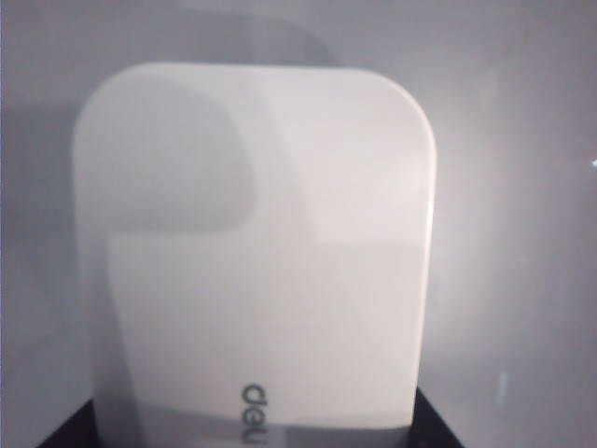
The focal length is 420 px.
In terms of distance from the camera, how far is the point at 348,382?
7.7 centimetres

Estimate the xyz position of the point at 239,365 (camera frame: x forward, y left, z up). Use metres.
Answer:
(0.076, 0.011, -0.025)

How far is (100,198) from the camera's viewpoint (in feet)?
0.227

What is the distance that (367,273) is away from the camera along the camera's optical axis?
2.90 inches

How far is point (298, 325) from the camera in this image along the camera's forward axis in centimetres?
7.5

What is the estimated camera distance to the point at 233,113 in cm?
6.8

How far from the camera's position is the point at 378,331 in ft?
0.249

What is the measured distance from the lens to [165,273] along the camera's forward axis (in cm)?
7.2

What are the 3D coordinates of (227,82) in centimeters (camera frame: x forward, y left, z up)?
(6.7, 1.2, 2.2)

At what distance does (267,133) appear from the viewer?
6.9cm

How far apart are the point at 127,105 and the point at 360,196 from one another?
0.040m

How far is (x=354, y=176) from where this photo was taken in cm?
7.1

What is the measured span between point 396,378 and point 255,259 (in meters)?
0.034

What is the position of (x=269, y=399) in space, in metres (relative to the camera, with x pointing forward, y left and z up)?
(0.077, 0.006, -0.032)

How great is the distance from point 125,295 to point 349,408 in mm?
45

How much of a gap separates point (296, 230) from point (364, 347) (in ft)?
0.082

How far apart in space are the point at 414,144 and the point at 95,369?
0.067 meters

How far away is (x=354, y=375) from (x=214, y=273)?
1.23 inches
